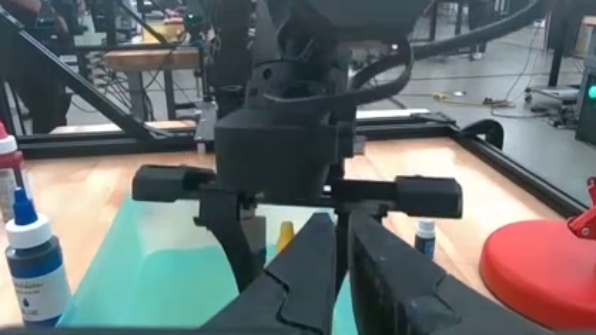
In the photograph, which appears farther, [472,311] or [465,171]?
[465,171]

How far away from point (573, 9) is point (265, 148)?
3.944 metres

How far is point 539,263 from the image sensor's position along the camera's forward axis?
389mm

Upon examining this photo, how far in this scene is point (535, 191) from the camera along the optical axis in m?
0.577

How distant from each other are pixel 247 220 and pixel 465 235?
0.312m

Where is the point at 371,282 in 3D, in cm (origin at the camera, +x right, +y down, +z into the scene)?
(1.4, 2.1, 8.5)

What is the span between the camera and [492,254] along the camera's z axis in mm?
409

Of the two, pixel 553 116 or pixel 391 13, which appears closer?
pixel 391 13

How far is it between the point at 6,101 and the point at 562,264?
76.0 centimetres

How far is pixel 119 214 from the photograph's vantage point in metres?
0.401

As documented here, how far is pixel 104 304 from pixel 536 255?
1.162 feet

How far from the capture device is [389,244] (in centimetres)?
8.9

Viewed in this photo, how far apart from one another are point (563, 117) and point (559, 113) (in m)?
0.067

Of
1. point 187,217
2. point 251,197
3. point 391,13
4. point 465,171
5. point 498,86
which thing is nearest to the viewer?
point 391,13

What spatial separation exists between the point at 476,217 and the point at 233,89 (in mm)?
389

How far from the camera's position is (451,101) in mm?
4005

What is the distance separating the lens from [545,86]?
424.9 cm

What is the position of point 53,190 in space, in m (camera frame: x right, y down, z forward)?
(-0.327, 0.031, 0.614)

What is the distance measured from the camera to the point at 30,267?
27.6 centimetres

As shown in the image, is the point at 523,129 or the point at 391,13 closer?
the point at 391,13

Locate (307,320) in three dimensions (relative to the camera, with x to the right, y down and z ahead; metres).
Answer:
(0.001, 0.020, 0.062)

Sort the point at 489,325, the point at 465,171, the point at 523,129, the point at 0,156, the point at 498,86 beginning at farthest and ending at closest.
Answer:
1. the point at 498,86
2. the point at 523,129
3. the point at 465,171
4. the point at 0,156
5. the point at 489,325

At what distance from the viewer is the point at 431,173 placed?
65.2cm
